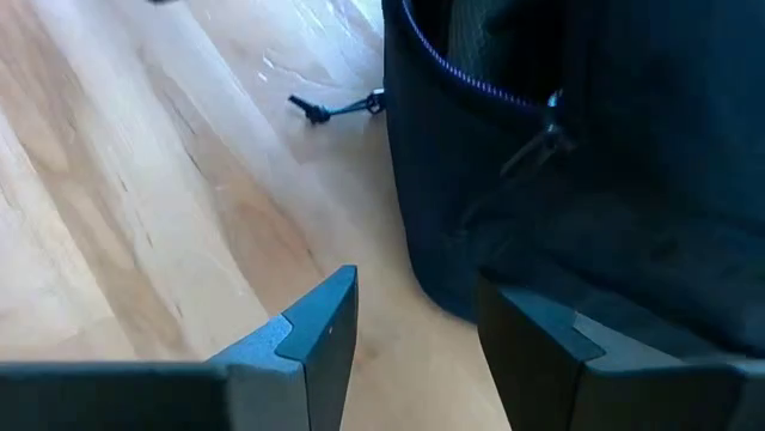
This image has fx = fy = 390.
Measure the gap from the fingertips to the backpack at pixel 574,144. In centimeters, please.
around 5.3 cm
